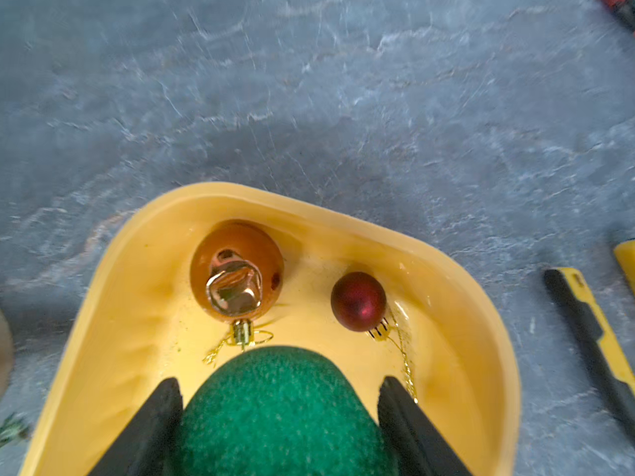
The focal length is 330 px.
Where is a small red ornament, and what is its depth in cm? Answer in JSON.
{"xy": [358, 302], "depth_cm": 16.1}
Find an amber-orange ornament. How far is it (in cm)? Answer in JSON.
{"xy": [236, 272], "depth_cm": 15.2}
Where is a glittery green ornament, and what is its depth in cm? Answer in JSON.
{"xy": [278, 433], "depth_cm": 6.9}
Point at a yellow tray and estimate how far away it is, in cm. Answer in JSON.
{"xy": [133, 288], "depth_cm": 15.5}
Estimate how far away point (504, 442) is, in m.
0.112
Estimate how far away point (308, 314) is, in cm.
18.6
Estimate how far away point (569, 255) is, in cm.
18.3
